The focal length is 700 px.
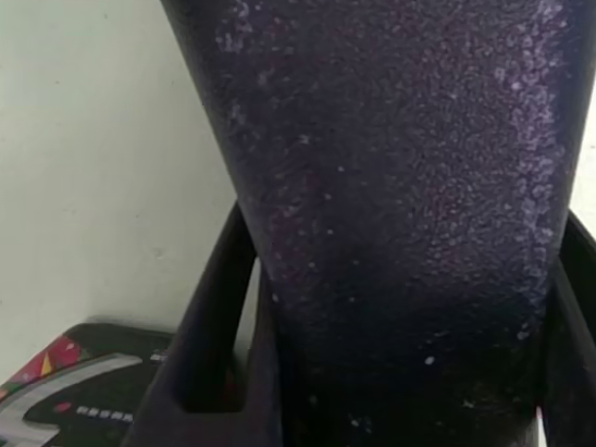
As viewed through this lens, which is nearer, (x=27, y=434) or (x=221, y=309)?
(x=221, y=309)

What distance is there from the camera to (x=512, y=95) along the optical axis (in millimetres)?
59

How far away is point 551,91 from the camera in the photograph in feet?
0.19

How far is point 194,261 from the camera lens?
15.8 centimetres

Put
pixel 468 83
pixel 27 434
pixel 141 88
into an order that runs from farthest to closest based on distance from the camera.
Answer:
pixel 141 88, pixel 27 434, pixel 468 83

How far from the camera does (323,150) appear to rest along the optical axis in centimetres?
6.2

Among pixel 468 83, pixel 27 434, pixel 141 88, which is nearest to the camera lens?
pixel 468 83

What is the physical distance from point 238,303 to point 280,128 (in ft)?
0.08

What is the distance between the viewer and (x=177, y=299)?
16.1cm

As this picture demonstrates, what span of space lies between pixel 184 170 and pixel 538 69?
103mm

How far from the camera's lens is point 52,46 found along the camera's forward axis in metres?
0.15

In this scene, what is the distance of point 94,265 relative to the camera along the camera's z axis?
6.42 inches

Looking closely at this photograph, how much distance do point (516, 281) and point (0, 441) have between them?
72mm

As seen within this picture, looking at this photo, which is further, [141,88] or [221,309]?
[141,88]

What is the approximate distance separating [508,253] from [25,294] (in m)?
0.13

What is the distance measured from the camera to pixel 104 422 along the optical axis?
100 millimetres

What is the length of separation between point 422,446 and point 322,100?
4.1 centimetres

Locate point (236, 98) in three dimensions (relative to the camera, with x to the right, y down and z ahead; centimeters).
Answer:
(-0.5, -1.1, 6.1)

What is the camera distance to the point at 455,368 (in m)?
0.07

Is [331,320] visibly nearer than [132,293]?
Yes

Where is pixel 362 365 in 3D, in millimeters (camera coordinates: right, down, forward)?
(7, 15, 72)

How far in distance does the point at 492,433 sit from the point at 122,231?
0.10m

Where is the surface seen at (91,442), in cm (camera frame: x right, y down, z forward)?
(-2.7, 2.9, 9.5)
